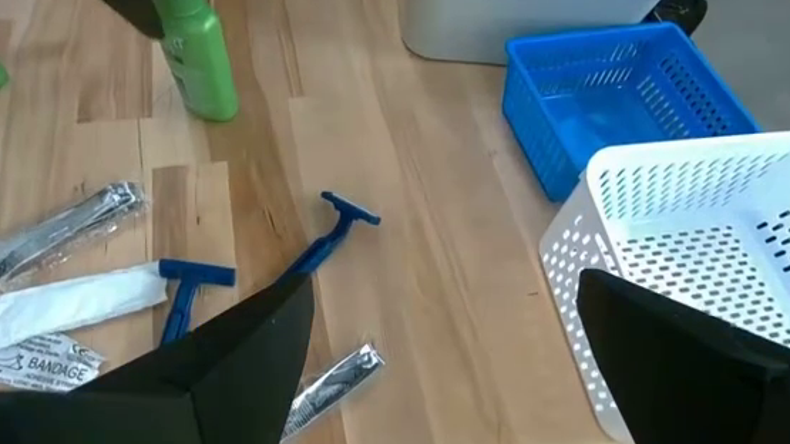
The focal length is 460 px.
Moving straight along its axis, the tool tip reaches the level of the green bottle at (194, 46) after 16.9cm.
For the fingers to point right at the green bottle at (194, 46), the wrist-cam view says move up.
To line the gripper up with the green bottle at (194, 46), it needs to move 12.9cm left.
